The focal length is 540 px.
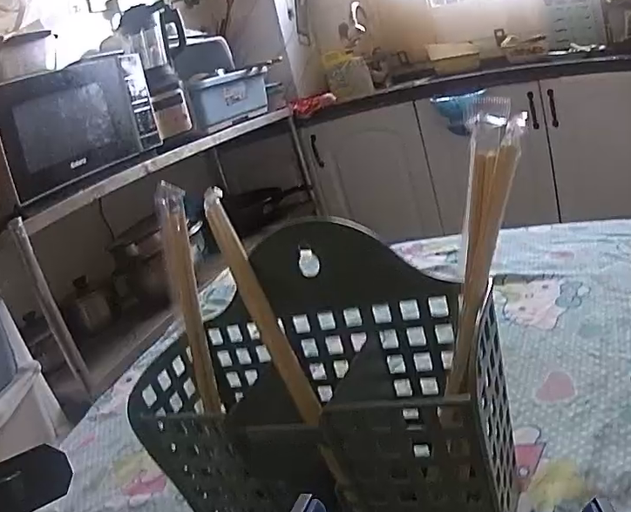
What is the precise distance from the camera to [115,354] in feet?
3.687

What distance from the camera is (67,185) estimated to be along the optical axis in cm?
105.5

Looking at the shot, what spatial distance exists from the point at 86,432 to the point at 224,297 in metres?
0.256

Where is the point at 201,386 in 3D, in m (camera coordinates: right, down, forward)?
(-0.066, 0.070, 0.292)

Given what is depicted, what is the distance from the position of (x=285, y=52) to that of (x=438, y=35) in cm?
63.2

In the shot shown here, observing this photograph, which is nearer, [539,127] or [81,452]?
[81,452]

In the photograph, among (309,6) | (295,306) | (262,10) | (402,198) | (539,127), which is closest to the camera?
(295,306)

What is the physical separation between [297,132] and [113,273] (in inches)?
32.66

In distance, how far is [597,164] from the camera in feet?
5.055

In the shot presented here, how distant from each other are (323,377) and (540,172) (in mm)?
1565

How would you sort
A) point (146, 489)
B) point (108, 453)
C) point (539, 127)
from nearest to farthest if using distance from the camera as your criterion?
1. point (146, 489)
2. point (108, 453)
3. point (539, 127)

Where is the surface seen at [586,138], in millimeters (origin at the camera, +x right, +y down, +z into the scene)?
(823, -412, 1526)

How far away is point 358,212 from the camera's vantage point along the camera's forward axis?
195.3cm

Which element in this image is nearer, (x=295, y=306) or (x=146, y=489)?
(x=295, y=306)

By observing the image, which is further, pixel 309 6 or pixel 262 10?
pixel 309 6

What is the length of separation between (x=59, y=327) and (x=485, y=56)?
5.867 feet

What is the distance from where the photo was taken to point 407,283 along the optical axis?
0.248 metres

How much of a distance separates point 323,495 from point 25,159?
1001 millimetres

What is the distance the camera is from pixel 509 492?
228 mm

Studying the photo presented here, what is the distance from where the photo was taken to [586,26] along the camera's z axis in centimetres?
181.1

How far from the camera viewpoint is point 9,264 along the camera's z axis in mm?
1063

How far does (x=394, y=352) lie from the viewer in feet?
0.853

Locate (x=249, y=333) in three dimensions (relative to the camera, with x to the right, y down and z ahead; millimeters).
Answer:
(-37, 42, 295)
